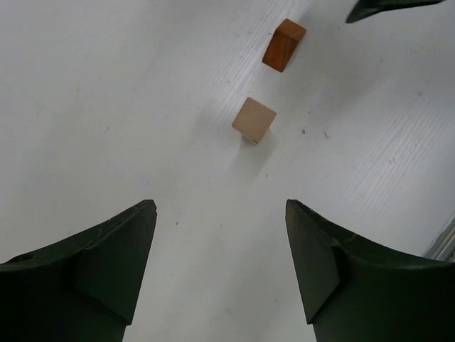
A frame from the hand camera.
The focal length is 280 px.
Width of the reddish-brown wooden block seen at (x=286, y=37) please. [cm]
It's about 3.0 cm across.
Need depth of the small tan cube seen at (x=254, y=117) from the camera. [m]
About 0.246 m.
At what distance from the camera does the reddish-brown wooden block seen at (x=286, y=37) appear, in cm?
Depth: 31.2 cm.
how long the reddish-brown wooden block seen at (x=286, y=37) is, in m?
0.058 m or so.
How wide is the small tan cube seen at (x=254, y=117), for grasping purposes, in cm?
About 3.0 cm across.
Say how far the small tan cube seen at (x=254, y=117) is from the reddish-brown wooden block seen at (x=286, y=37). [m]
I'd say 0.131 m.
